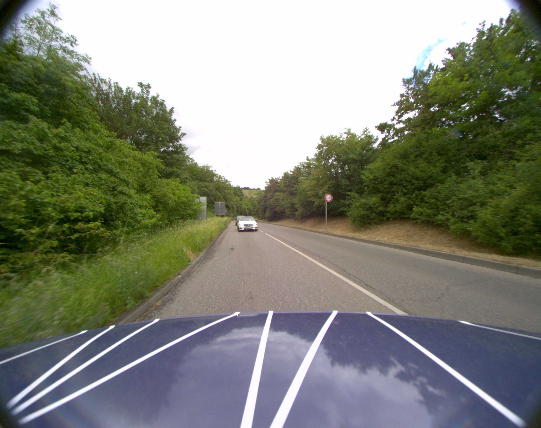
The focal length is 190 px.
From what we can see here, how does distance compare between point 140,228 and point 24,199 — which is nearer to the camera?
point 24,199

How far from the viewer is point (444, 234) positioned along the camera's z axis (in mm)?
7954

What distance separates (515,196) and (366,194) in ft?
29.4

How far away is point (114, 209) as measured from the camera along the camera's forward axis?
5.39 m

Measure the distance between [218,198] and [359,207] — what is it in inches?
1951

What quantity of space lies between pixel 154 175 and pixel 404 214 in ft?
43.0

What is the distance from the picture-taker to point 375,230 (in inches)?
456

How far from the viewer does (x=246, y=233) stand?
1712cm

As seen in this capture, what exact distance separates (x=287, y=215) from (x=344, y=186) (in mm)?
18119

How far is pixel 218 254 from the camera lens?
8391mm

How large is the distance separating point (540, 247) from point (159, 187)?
46.8 feet

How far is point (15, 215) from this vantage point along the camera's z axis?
3197 millimetres

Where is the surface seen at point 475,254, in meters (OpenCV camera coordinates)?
(6.66, 1.25, 6.19)

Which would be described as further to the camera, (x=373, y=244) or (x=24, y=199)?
(x=373, y=244)

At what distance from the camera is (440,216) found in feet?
23.5

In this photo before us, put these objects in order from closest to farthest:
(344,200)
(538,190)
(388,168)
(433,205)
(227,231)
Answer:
(538,190) < (433,205) < (388,168) < (344,200) < (227,231)

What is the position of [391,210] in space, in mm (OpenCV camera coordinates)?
(6513, -288, 10364)

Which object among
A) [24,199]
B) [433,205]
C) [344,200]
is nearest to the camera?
[24,199]

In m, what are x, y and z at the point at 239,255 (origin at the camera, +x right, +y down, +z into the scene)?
(-1.34, 1.64, 7.92)

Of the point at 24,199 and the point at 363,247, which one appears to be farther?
the point at 363,247

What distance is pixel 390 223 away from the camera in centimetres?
1115

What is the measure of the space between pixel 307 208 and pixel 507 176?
1433cm

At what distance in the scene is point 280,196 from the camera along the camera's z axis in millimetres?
36689
